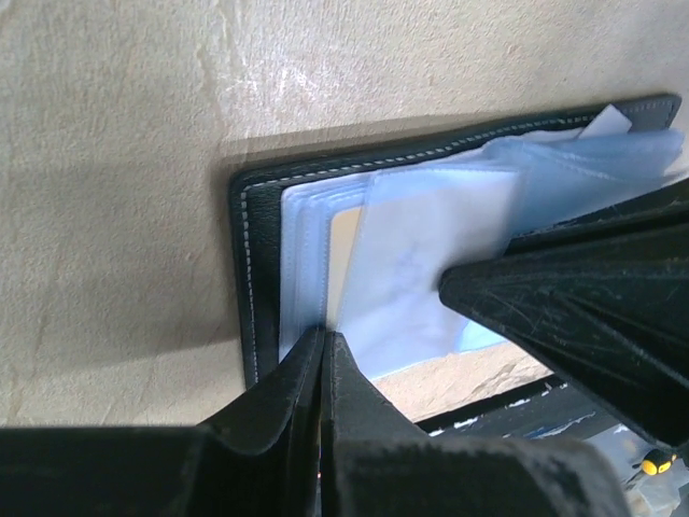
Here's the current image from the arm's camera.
From where this photo was taken, how far away is point (483, 171) (inches)? -> 5.2 inches
Which is the more distant of point (223, 458) and point (605, 122)? -> point (605, 122)
What is the true 3D distance from point (483, 171) to point (605, 122) (inches)? -> 1.9 inches
